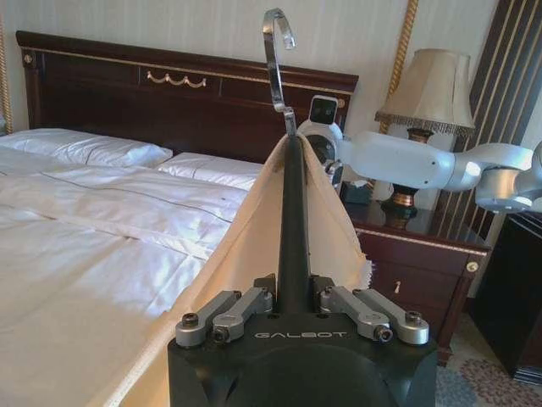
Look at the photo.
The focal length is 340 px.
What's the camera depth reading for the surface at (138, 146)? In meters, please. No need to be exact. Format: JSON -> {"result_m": 1.8}
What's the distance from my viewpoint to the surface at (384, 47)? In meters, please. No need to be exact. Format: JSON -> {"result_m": 1.7}
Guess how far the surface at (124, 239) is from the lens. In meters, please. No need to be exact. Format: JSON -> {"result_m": 0.9}
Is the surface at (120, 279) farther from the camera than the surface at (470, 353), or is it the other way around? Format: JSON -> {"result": "surface at (470, 353)"}
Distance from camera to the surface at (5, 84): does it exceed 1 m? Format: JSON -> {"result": true}
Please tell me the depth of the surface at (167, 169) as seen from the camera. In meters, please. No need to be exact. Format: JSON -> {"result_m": 1.5}
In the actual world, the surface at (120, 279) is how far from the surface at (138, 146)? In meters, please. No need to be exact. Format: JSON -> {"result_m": 1.3}
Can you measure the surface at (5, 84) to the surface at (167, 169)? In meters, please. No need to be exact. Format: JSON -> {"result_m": 1.4}
